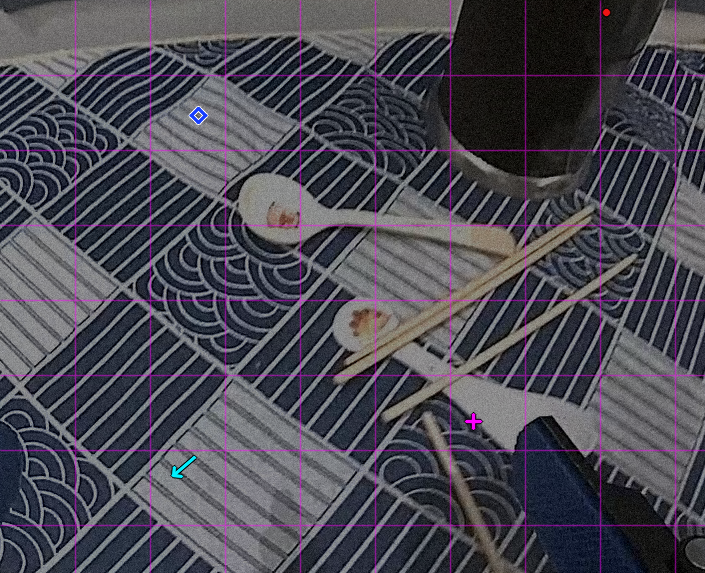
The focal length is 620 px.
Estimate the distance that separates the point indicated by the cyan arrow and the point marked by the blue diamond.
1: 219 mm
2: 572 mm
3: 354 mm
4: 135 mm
1

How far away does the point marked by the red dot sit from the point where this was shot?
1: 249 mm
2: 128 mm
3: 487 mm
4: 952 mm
1

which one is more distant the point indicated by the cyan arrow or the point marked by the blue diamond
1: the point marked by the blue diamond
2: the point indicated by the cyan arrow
1

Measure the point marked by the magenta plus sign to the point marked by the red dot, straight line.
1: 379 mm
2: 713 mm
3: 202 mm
3

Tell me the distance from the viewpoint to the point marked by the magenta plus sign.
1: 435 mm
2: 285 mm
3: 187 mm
2

